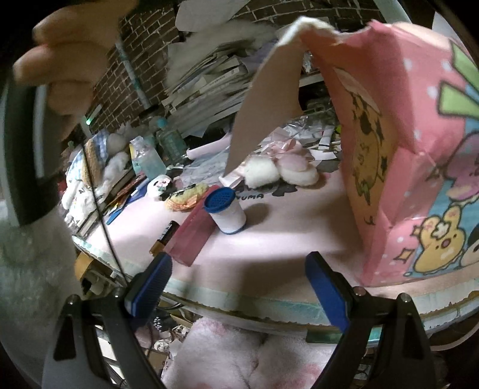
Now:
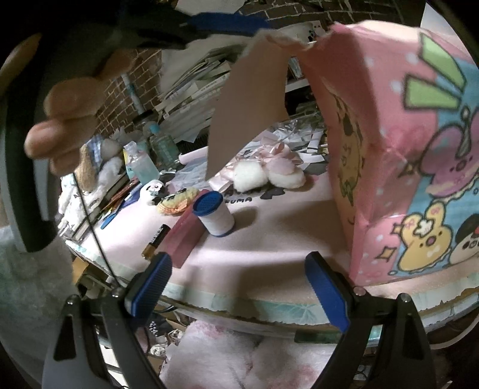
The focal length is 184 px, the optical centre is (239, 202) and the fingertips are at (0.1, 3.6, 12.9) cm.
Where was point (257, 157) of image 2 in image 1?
[269, 153]
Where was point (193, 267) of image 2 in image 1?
[203, 265]
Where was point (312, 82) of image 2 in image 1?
[327, 79]
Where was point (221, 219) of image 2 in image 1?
[233, 216]
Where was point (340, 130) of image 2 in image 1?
[356, 129]
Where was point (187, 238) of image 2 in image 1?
[198, 235]
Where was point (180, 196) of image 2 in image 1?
[190, 191]
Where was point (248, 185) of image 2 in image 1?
[260, 181]
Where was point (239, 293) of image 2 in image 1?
[248, 292]
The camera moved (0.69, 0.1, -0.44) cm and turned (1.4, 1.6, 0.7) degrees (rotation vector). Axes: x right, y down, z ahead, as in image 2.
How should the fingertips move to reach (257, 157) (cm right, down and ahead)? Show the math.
Same point in image 1: (269, 153)
Lens distortion: small
Corrected for the turn = (269, 153) rotated by (-1.4, -1.6, -0.7) degrees = (263, 158)
Disparity in x = 263 − 257 = 6 px, too small to triangulate
Estimated depth ≈ 21.3 cm
Right of the camera = (x − centre x) × depth / focal length = (257 − 239) × 21.3 / 184 = 2.1 cm
Down from the camera = (y − centre y) × depth / focal length = (157 − 202) × 21.3 / 184 = -5.2 cm
Offset = (right, down, depth) − fingertips = (2.1, -5.2, 21.3) − (0.1, 3.6, 12.9) = (2.0, -8.8, 8.4) cm
Between the fingers? no
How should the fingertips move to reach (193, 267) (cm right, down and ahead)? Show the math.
Same point in image 1: (203, 265)
Lens distortion: small
Corrected for the turn = (203, 265) rotated by (-1.4, -1.6, -0.7) degrees = (198, 271)
Disparity in x = 198 − 193 = 5 px, too small to triangulate
Estimated depth ≈ 15.9 cm
Right of the camera ≈ -4.2 cm
Down from the camera ≈ 6.0 cm
Offset = (right, down, depth) − fingertips = (-4.2, 6.0, 15.9) − (0.1, 3.6, 12.9) = (-4.3, 2.4, 3.0) cm
Between the fingers? no
